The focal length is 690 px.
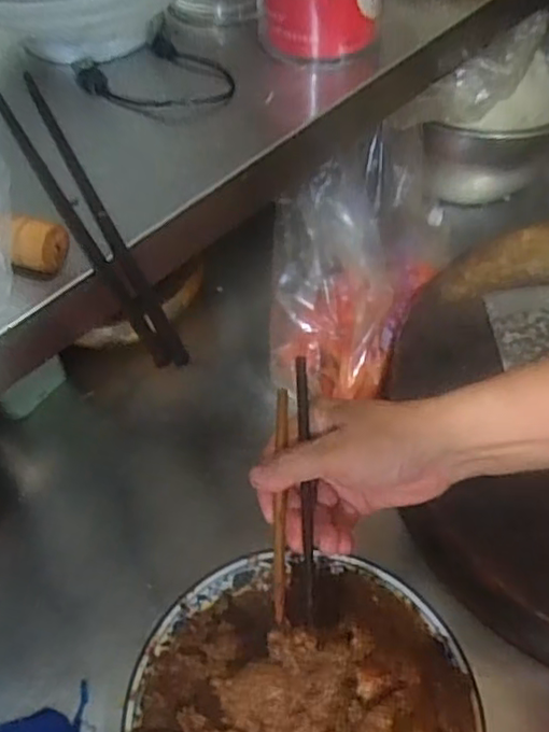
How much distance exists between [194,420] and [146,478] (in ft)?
0.222

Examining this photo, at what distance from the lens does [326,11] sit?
0.406m

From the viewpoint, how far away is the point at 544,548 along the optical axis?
497mm

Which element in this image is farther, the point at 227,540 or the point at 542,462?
the point at 227,540

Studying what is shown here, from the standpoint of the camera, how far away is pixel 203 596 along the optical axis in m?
0.481

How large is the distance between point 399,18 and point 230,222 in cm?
19.9

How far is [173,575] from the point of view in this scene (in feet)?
1.847

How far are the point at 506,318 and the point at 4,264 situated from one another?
0.448m

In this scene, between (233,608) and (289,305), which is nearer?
(233,608)

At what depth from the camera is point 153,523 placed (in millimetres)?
593

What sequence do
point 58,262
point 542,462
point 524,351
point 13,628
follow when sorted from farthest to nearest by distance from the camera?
point 524,351 > point 13,628 > point 542,462 > point 58,262

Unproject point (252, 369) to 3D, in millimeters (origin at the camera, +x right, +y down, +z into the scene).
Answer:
(-22, 4, 678)

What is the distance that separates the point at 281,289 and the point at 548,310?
0.239 m

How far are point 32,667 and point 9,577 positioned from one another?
3.22 inches

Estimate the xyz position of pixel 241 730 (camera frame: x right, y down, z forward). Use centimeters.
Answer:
(-1.9, 21.3, 40.3)

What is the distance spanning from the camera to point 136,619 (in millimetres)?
544

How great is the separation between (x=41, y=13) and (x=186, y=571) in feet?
1.342

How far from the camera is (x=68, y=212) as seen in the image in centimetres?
36.6

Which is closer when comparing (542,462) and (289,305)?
(542,462)

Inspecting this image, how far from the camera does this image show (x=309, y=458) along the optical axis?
0.434 metres

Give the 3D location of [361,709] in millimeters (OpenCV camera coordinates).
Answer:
(48, 191, 384)

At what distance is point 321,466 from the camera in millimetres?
436

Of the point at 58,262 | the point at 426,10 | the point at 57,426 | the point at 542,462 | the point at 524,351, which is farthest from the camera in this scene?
the point at 57,426
